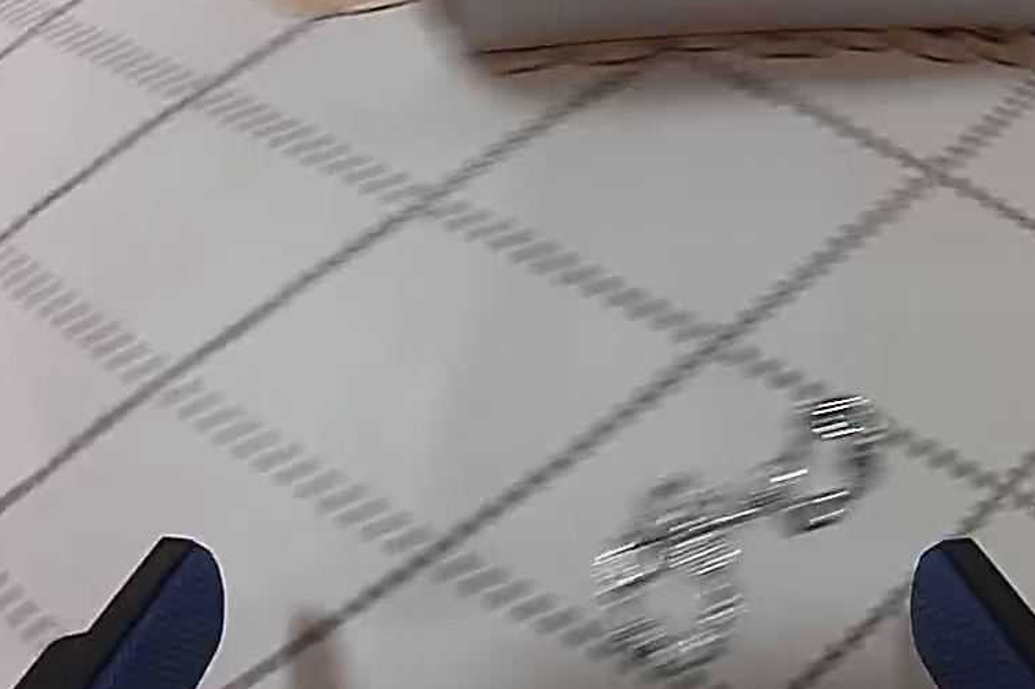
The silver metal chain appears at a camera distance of one hundred forty-one millimetres.
